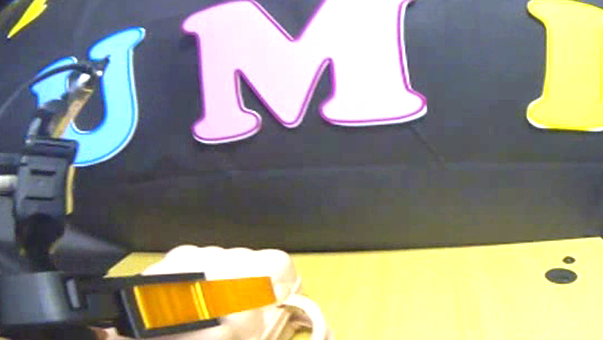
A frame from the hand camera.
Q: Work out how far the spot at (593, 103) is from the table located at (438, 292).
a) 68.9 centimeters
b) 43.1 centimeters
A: b)
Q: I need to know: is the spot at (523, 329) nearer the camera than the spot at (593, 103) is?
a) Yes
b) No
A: a)
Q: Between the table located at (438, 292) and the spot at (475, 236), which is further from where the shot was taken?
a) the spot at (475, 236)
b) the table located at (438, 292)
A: a)
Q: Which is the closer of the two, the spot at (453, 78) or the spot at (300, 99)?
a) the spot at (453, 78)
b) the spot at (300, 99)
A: a)
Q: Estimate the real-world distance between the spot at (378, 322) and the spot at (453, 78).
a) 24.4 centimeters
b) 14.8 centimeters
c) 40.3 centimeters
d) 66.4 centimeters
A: c)
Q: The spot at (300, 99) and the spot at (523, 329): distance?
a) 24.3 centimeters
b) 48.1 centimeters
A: b)
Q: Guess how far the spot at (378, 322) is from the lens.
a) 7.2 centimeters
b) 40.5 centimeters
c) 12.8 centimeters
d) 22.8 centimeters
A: b)
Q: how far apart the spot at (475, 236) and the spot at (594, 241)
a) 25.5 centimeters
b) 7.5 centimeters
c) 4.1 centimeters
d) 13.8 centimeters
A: a)
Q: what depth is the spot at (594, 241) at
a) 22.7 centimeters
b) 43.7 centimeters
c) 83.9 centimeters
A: b)
